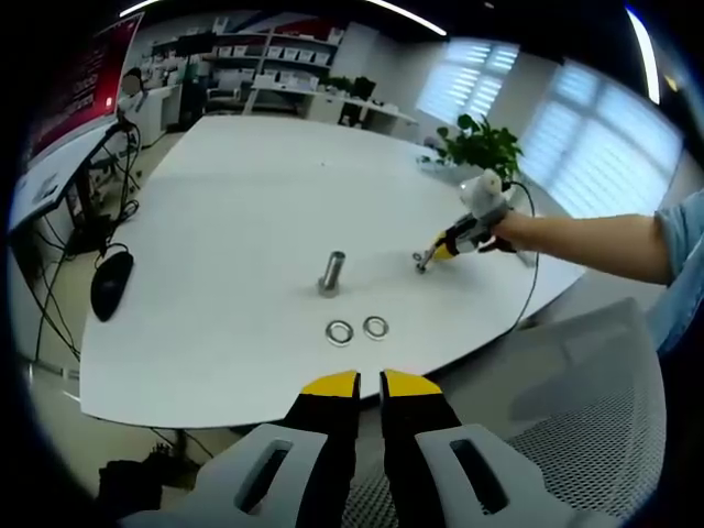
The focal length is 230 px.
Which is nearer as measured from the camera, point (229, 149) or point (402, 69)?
point (229, 149)

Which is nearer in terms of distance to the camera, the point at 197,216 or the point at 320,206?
the point at 197,216

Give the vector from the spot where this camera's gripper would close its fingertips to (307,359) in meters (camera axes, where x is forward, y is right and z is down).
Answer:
(0.122, -0.064, 0.053)

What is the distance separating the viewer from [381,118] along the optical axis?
3.27 m

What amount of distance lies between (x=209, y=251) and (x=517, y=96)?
3.65 metres

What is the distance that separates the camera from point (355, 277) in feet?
1.18

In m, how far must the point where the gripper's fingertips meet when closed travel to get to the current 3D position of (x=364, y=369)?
0.15

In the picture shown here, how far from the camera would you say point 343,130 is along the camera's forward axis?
3.316 ft

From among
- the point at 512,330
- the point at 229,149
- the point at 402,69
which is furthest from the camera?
the point at 402,69

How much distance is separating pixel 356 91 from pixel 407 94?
1.31 m

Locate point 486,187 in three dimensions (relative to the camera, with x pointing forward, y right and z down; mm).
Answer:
(307, 185, -123)

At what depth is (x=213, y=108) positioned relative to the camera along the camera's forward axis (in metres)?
2.92

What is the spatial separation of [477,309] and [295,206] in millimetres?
408

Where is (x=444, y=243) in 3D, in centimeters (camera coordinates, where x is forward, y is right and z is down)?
(42.8, 15.2, -4.7)

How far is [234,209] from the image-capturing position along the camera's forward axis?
1.227 feet

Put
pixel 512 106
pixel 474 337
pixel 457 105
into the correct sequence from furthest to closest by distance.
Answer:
pixel 457 105 → pixel 512 106 → pixel 474 337

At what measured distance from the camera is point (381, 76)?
3.97 meters

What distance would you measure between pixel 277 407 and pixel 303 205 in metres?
0.37

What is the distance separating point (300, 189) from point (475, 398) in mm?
518

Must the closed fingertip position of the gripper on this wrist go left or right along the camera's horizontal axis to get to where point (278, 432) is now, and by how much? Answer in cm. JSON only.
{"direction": "left", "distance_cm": 2.5}

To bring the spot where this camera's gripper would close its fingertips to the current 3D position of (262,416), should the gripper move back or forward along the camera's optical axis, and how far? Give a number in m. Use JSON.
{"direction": "forward", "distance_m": 0.060}

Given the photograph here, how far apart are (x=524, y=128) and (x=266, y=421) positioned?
11.427ft

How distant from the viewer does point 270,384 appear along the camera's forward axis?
0.692 feet

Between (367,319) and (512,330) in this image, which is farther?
(512,330)

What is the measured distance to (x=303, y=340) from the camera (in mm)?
261

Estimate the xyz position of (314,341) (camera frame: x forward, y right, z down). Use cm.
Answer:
(26.6, -6.2, 8.8)

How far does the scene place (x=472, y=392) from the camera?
27.2cm
